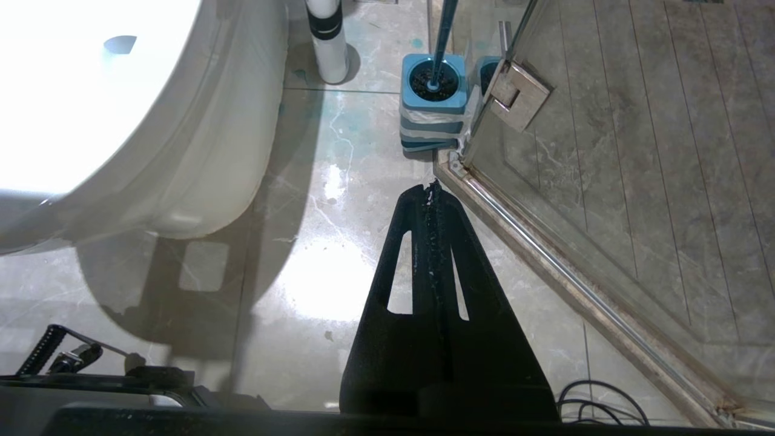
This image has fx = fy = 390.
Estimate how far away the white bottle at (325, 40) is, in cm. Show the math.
Real span ≈ 5.4 cm
Opposite edges: (313, 42), (344, 38)
Span in the image = sqrt((344 - 313)^2 + (42 - 38)^2) = 31 px
Depth = focal length * real span / span in the image = 390 * 5.4 / 31 = 67.9 cm
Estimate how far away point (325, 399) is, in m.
0.61
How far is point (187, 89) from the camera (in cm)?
29.3
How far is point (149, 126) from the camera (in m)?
0.27
